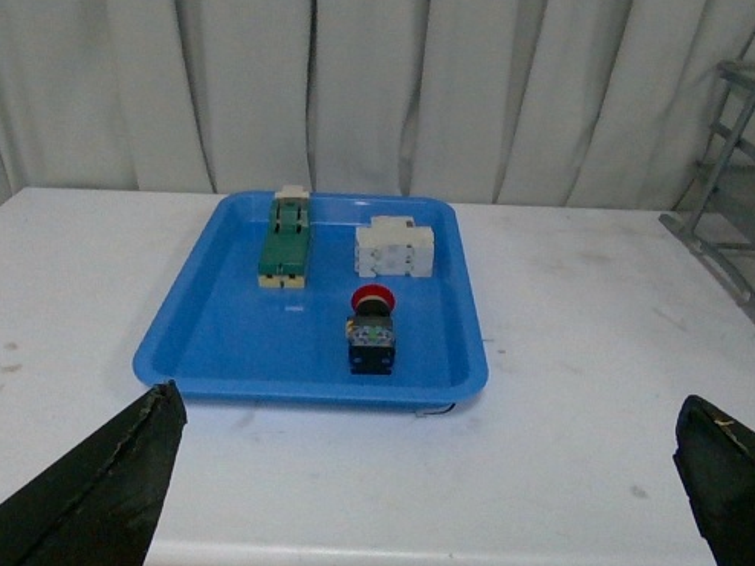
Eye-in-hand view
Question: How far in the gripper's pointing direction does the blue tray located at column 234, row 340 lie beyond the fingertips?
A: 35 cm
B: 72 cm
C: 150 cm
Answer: A: 35 cm

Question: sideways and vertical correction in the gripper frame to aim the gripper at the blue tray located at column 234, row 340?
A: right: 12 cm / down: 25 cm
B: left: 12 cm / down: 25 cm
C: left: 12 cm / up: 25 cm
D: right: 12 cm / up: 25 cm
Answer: B: left: 12 cm / down: 25 cm

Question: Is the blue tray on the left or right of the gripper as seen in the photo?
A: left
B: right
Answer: A: left

